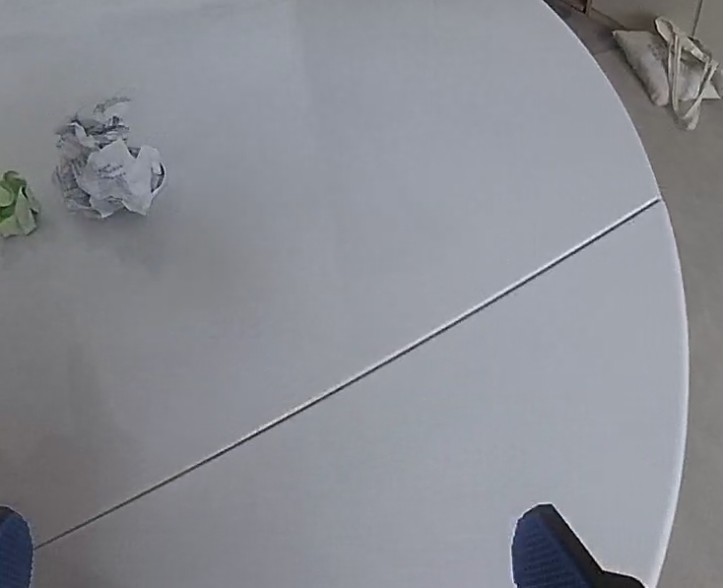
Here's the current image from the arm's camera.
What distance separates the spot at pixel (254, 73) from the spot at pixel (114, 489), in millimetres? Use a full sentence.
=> The distance of the spot at pixel (254, 73) from the spot at pixel (114, 489) is about 272 millimetres.
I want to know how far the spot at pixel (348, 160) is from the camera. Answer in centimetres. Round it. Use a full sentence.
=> The spot at pixel (348, 160) appears at a camera distance of 32 centimetres.
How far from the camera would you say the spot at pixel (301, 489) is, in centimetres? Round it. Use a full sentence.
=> The spot at pixel (301, 489) lies at roughly 22 centimetres from the camera.
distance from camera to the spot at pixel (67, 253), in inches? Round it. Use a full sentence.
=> Looking through the camera, the spot at pixel (67, 253) is about 11 inches away.
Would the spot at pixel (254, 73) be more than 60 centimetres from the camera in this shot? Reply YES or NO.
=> NO
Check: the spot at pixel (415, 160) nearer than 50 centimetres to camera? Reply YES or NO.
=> YES
